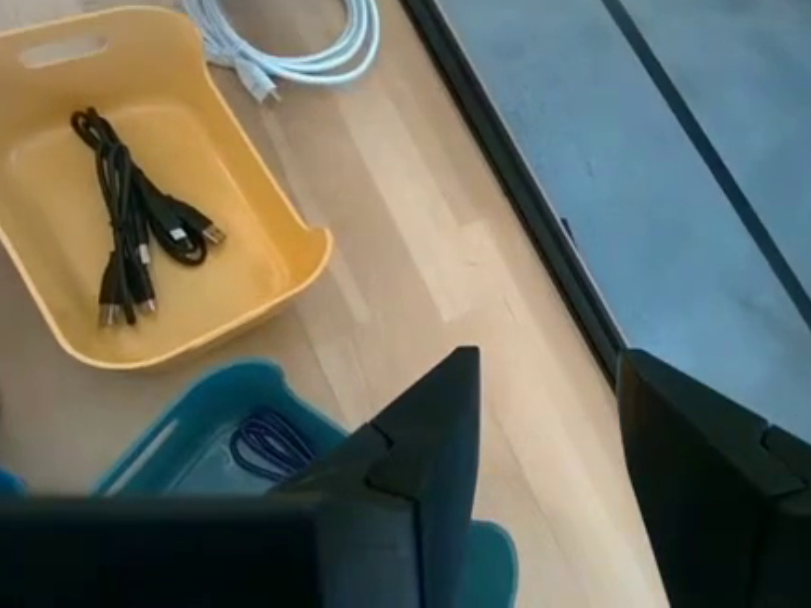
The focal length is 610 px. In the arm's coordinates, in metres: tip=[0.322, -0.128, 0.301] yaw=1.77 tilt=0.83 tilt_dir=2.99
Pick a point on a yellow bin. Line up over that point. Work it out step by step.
Yellow bin: pixel (114, 60)
Where the gripper would land: (342, 485)
Gap right in the picture ≈ -0.172 m
Gap up in the picture ≈ 0.244 m
Picture right, in the arm's axes = (cos(yaw), sin(yaw)) = (cos(1.77), sin(1.77)) = (-0.198, 0.980)
Picture up, in the arm's axes = (-sin(yaw), cos(yaw)) = (-0.980, -0.198)
Move = gap right × picture right + gap up × picture up = -0.172 × (-0.198, 0.980) + 0.244 × (-0.980, -0.198) = (-0.205, -0.217) m
New position = tip + move = (0.322, -0.128) + (-0.205, -0.217) = (0.117, -0.345) m
Length of the move = √((-0.205)² + (-0.217)²) = 0.299 m
Already lined up (within 0.02 m)? 0.299 ≥ 0.02, so no
